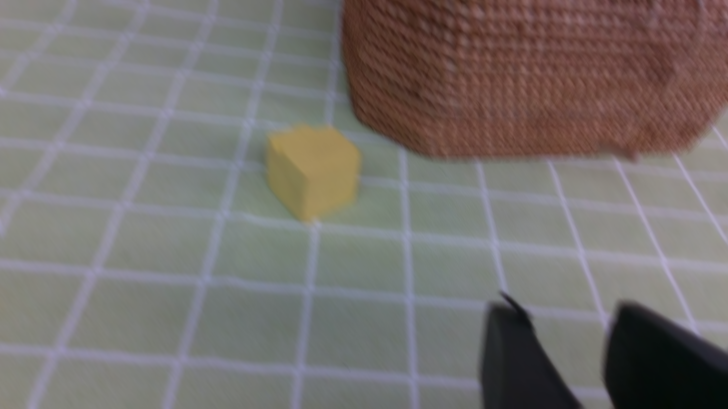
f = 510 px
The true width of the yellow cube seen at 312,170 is 1.9 inches.
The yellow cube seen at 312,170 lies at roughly 9.7 inches from the camera.
